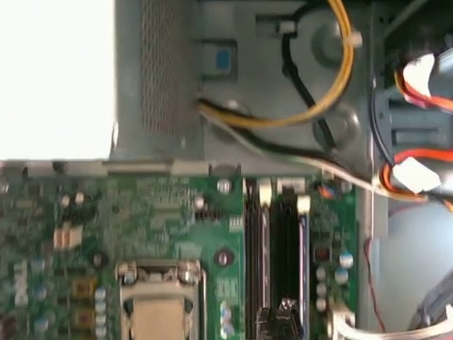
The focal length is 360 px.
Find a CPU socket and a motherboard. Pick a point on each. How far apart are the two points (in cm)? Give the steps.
CPU socket: at (162, 293), depth ~ 21.3 cm
Motherboard: at (97, 276), depth ~ 21.6 cm
Difference in the image plane ~ 4.1 cm
Depth difference = 21.6 - 21.3 = 0.3 cm
Total distance = sqrt(difference in the image plane**2 + depth difference**2) = sqrt(4.1**2 + 0.3**2) = 4.1 cm
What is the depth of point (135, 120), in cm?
8.6
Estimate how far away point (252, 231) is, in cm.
21.2
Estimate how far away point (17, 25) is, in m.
0.071
